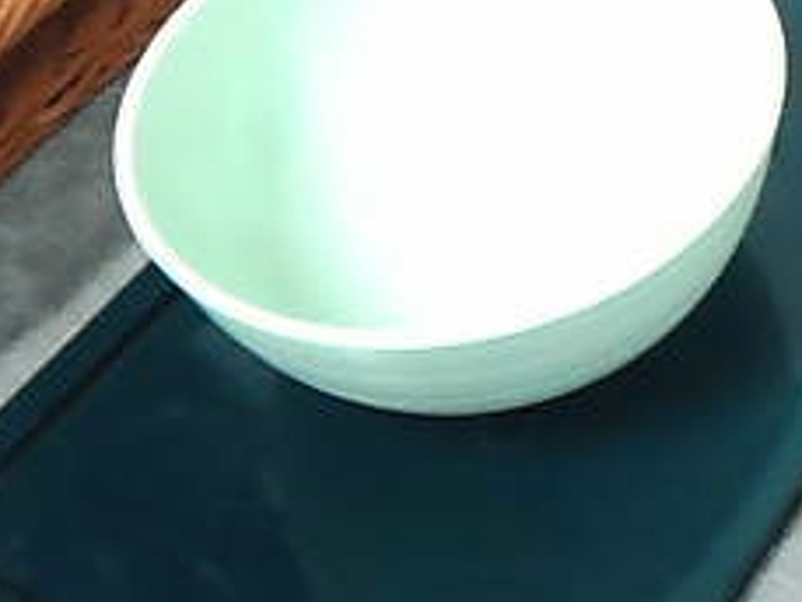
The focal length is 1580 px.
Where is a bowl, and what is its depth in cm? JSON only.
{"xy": [446, 141], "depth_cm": 36.8}
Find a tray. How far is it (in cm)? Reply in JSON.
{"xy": [253, 565], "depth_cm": 32.2}
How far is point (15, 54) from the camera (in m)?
0.370
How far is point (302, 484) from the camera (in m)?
0.333
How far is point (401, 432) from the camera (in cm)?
33.9
